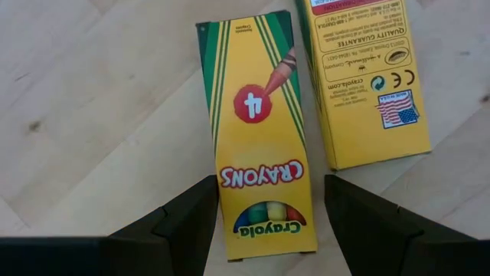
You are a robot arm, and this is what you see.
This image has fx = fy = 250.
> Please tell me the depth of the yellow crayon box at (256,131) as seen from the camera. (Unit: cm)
9.4
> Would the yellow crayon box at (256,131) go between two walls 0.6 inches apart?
no
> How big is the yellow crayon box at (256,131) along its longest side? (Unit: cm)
9.0
